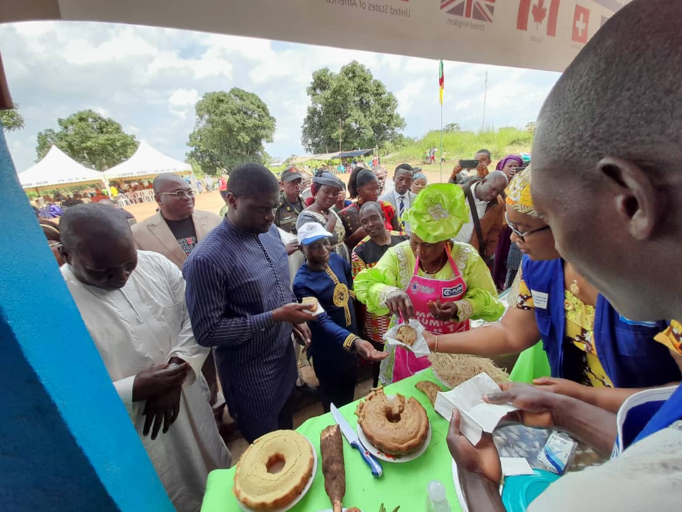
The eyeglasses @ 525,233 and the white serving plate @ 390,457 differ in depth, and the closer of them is the white serving plate.
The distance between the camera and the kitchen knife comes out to 1071 mm.
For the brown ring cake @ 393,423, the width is 238 mm.
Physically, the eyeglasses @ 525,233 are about 151 mm in length.
